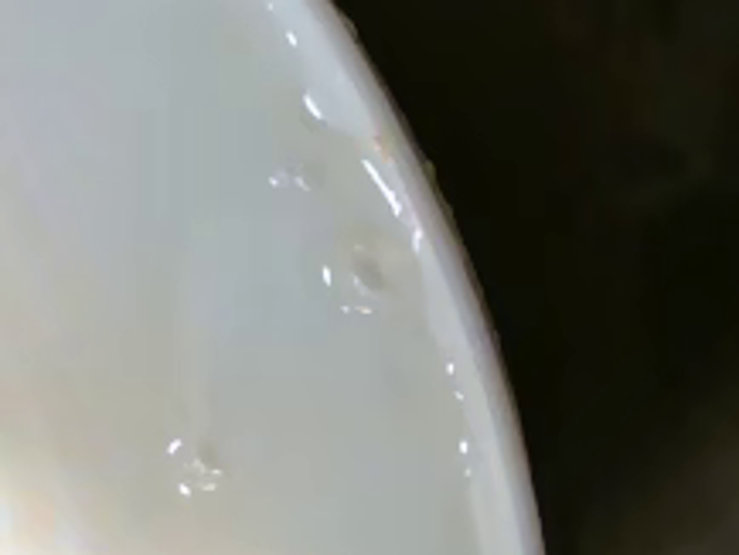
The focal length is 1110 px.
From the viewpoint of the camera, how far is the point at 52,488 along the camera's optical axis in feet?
0.401

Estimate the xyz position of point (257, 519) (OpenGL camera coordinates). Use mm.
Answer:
(-11, -24, -111)

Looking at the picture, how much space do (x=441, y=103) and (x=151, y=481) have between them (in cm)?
5.1

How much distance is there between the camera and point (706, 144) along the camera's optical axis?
8.4 cm

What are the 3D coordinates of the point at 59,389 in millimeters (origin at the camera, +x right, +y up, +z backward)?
(-31, -11, -118)

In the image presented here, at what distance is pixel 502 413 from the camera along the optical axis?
97 mm

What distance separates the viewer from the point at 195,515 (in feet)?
0.376

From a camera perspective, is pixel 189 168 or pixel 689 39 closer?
pixel 689 39

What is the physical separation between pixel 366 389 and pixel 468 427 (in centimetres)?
1.0

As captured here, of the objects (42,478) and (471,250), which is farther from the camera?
(42,478)

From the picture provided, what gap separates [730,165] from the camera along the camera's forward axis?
84mm

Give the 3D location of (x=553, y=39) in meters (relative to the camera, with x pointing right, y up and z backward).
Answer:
(0.015, 0.019, -0.087)

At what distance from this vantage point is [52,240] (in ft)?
0.370

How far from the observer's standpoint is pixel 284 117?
0.097 m

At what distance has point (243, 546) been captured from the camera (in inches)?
4.43

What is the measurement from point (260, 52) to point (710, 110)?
0.125 feet

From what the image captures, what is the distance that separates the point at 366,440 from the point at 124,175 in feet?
0.109

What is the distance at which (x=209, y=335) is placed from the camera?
0.354ft

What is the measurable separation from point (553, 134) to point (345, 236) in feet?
0.068

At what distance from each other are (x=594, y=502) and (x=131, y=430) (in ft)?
0.156
